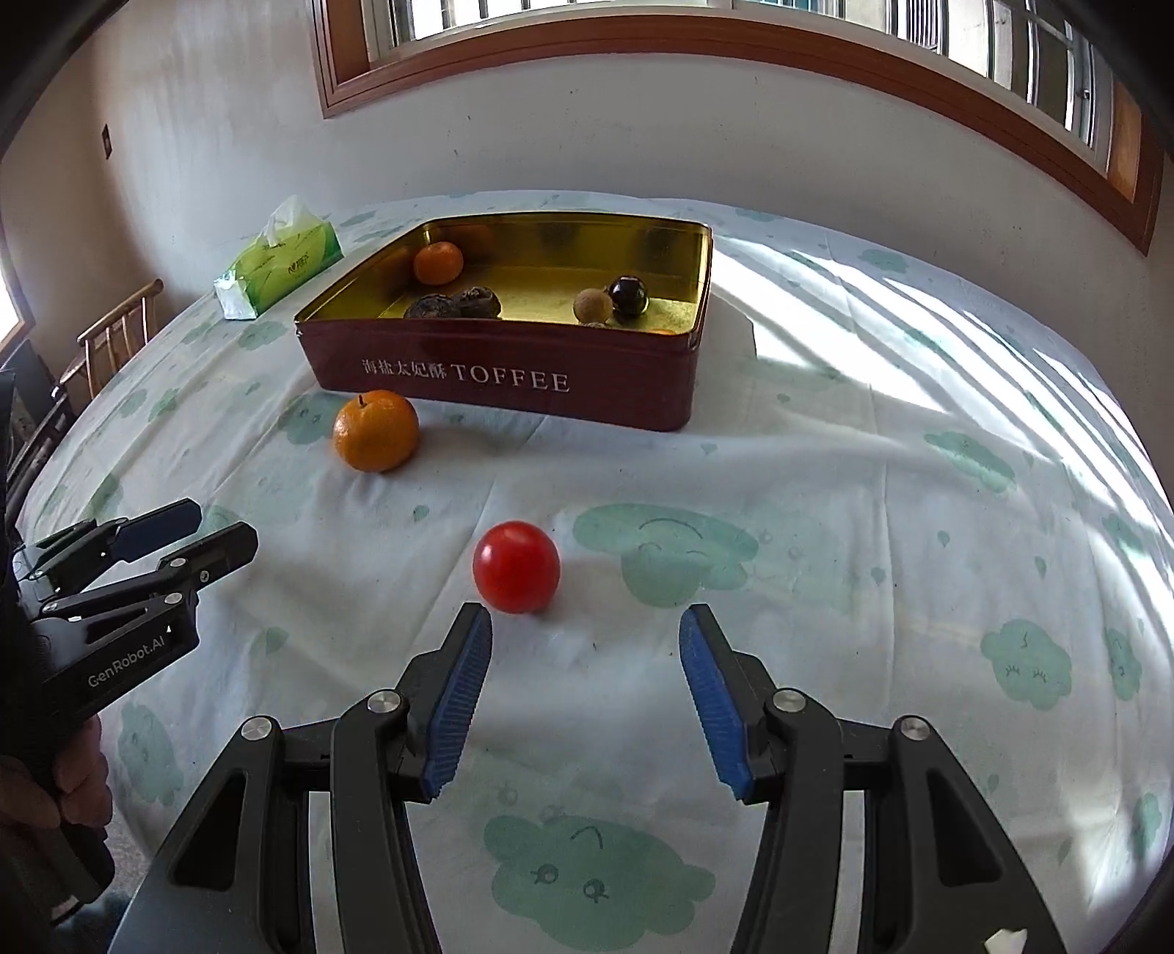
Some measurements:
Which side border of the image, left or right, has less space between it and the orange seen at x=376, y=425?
left
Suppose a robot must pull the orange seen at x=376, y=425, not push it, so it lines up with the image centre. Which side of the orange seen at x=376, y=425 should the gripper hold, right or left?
right
